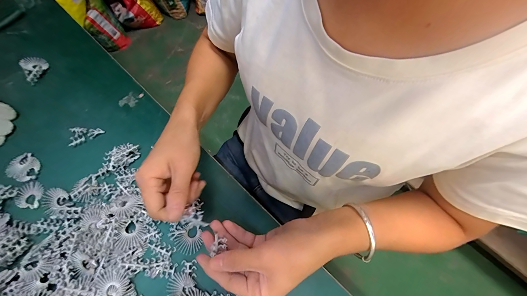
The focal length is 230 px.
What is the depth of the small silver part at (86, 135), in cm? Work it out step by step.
Edges: (70, 131), (105, 131)
Physical size: about 6.2 cm
Size in pixels = 105 - 70 = 35 px
Depth = focal length * physical size / size in pixels = 230 * 6.2 / 35 = 40.7 cm
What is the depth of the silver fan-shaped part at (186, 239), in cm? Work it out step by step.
Edges: (171, 239), (201, 239)
Physical size: about 4.4 cm
Size in pixels = 201 - 171 = 30 px
Depth = focal length * physical size / size in pixels = 230 * 4.4 / 30 = 33.7 cm
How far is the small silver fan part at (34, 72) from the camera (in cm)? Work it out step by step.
Edges: (45, 59), (26, 80)
Physical size: about 5.5 cm
Size in pixels = sqrt((45 - 26)^2 + (80 - 59)^2) = 28 px
Depth = focal length * physical size / size in pixels = 230 * 5.5 / 28 = 45.2 cm
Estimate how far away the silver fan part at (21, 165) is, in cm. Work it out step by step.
Edges: (6, 167), (41, 167)
Physical size: about 5.7 cm
Size in pixels = 41 - 6 = 35 px
Depth = focal length * physical size / size in pixels = 230 * 5.7 / 35 = 37.5 cm
